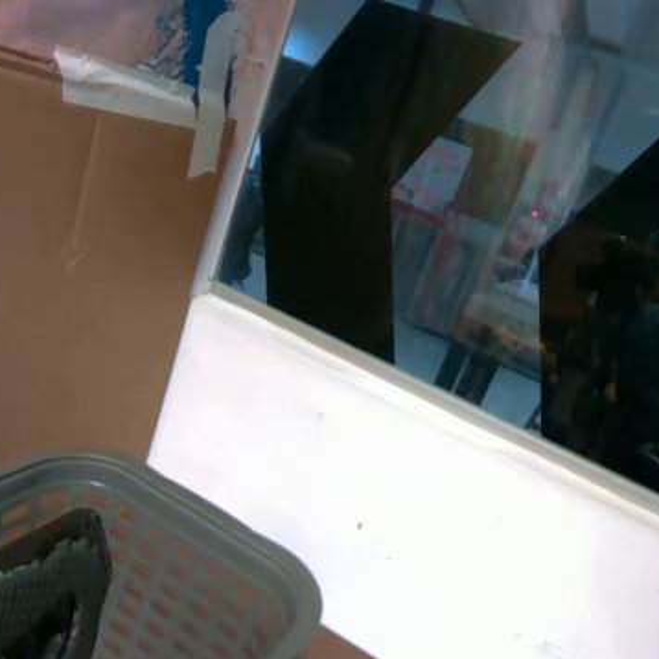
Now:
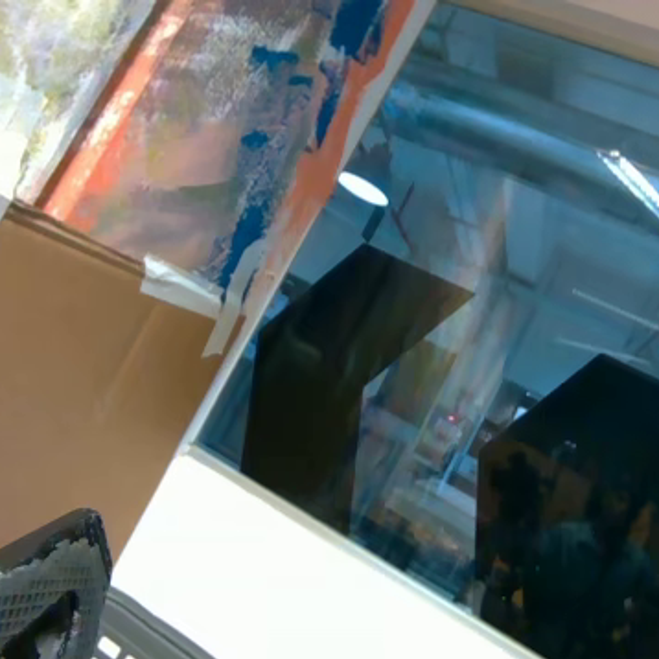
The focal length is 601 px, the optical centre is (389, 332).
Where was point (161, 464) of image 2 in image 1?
[179, 310]
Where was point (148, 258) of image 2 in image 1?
[60, 53]
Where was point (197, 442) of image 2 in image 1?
[218, 277]
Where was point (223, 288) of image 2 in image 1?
[192, 85]
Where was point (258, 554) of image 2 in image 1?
[301, 394]
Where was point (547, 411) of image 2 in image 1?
[626, 191]
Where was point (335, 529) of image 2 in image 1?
[382, 359]
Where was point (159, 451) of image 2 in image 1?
[171, 297]
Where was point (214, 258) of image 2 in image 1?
[165, 45]
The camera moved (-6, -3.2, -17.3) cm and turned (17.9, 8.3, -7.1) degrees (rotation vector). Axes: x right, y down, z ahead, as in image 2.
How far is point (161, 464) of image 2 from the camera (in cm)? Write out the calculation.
In image 1: (179, 310)
Lens distortion: small
With the camera's turn undone = (179, 310) rotated by (-17.9, -8.3, 7.1) degrees = (59, 472)
Disparity in x = 59 − 161 = -102 px
Pixels from centre = 59 − 389 = -330 px
Depth = (focal length × move right − pixels from centre × move ahead) ÷ disparity = (601 × (-6) − (-330) × (-17.3)) ÷ (-102) = (-3606 − 5709) ÷ (-102) = -9315 ÷ (-102) = 91.3 cm
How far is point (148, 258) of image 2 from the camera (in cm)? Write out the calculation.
In image 1: (60, 53)
Lens distortion: small
With the camera's turn undone = (60, 53) rotated by (-17.9, -8.3, 7.1) degrees = (5, 202)
Disparity in x = 5 − 148 = -143 px
Pixels from centre = 5 − 389 = -384 px
Depth = (focal length × move right − pixels from centre × move ahead) ÷ disparity = (601 × (-6) − (-384) × (-17.3)) ÷ (-143) = (-3606 − 6643.2) ÷ (-143) = -10249.2 ÷ (-143) = 71.7 cm
